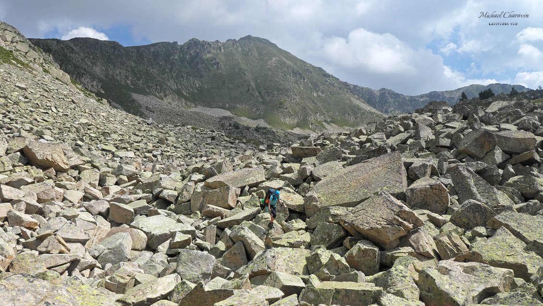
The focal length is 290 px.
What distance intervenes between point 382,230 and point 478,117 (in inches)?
780

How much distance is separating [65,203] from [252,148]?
84.0ft

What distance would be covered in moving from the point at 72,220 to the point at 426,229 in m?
12.1

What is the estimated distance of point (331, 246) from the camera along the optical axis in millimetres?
9023

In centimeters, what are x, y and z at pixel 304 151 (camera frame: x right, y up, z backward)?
(243, 12, -2133)

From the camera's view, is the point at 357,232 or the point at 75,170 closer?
the point at 357,232

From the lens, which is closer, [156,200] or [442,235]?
[442,235]

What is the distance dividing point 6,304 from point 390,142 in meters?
21.3

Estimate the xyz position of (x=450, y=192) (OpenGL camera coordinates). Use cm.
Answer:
(723, -158, -1184)

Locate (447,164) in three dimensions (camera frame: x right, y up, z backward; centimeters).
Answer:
(820, -53, -1368)

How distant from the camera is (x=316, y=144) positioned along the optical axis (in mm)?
27094

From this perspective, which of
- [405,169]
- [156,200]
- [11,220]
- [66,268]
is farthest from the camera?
[156,200]

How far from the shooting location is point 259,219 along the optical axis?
36.8 ft

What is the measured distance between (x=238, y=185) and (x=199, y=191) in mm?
1996

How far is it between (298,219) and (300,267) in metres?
3.75

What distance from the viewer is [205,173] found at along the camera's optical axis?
17.8 m

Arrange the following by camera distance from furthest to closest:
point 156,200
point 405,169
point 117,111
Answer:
point 117,111 → point 156,200 → point 405,169

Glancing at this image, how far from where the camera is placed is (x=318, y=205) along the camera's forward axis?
11.6 meters

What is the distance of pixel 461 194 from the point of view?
11.4m

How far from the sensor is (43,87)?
3409cm

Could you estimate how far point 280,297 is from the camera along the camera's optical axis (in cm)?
594

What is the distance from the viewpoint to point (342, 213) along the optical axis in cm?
979
